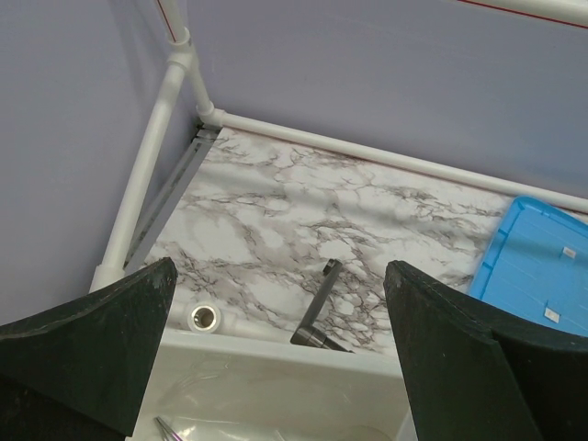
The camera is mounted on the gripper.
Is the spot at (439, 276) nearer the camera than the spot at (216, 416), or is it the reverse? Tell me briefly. The spot at (216, 416), I think.
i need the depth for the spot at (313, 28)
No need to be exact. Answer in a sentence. It's about 56 centimetres away.
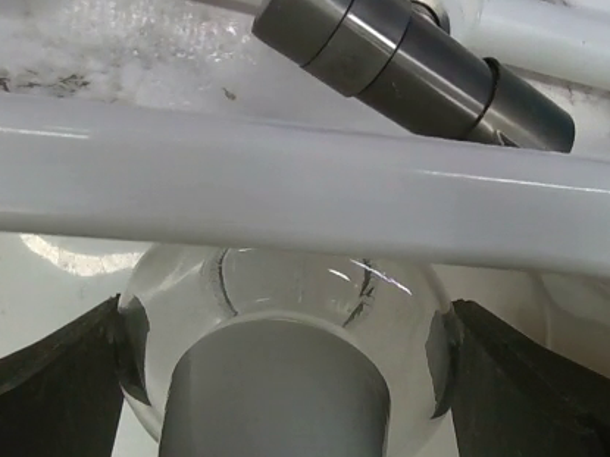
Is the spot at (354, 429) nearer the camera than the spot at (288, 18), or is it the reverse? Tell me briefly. The spot at (354, 429), I think.
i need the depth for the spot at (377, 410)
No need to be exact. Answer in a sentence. It's about 11 centimetres away.
